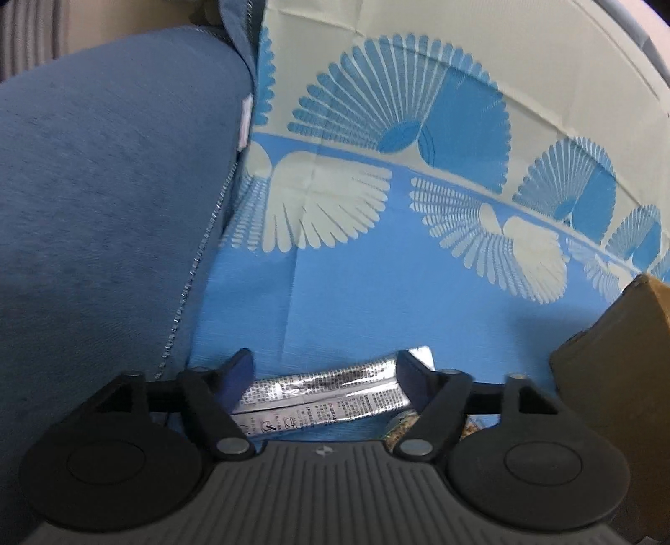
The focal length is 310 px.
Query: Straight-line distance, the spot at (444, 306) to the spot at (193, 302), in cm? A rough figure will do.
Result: 20 cm
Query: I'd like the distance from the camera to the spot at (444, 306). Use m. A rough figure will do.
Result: 0.26 m
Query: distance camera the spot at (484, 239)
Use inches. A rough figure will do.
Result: 13 in
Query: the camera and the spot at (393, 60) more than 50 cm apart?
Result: no
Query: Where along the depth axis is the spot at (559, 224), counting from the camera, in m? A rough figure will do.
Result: 0.39 m
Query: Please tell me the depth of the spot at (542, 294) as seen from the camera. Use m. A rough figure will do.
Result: 0.31 m
